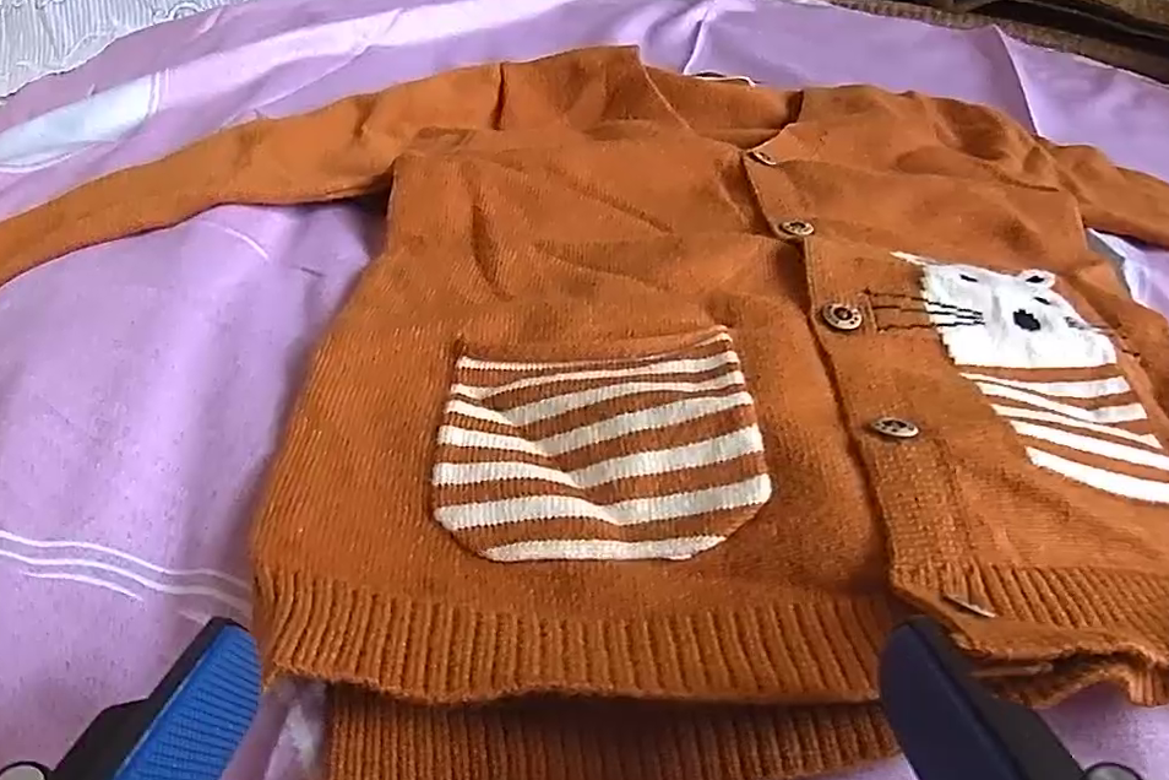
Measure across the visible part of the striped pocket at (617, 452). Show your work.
Real size ≈ 7.7 cm
Opposite edges: (432, 470), (762, 439)
Apparent size = √((762 - 432)² + (470 - 439)²) = 331 px
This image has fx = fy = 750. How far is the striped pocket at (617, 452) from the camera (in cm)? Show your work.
Depth = focal length · real size / apparent size = 750 · 7.7 / 331 = 17.4 cm
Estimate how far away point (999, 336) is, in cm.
20.2
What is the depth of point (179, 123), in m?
0.398
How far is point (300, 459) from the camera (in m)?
0.176
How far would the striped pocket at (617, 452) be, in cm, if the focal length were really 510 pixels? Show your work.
Depth = focal length · real size / apparent size = 510 · 7.7 / 331 = 11.9 cm
